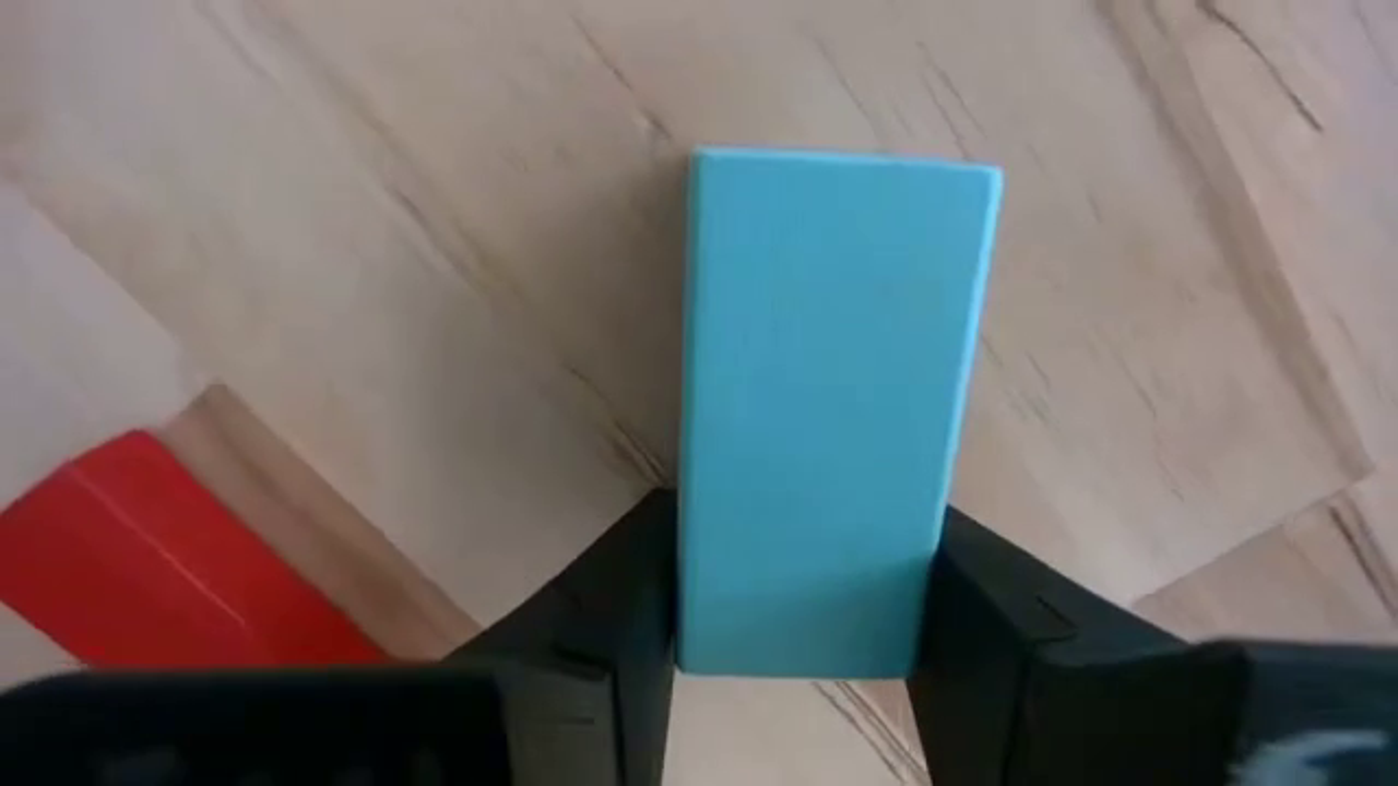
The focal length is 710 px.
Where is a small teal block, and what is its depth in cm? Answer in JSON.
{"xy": [842, 241], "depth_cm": 7.1}
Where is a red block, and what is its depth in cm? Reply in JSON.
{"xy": [143, 577], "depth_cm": 10.0}
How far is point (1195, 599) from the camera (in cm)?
12.2
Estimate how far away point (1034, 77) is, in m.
0.09
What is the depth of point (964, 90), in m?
0.09
